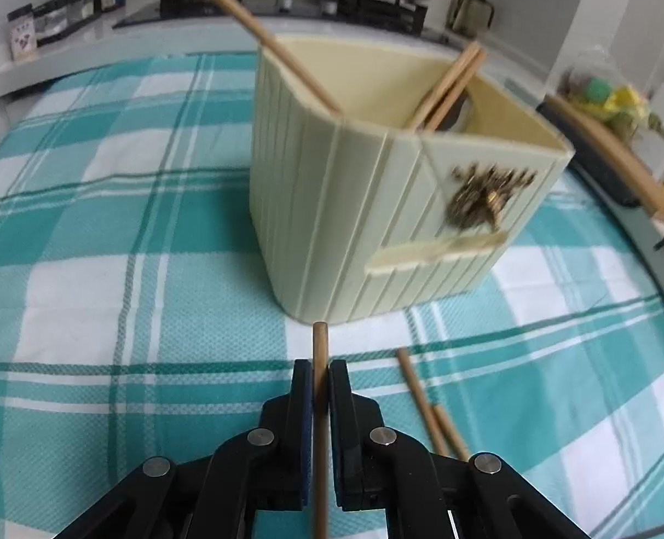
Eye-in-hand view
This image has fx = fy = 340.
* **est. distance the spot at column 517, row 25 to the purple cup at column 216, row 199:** not in view
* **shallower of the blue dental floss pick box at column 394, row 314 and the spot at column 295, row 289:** blue dental floss pick box not found
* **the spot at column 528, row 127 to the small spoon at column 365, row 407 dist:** small spoon not visible
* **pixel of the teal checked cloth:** column 74, row 278
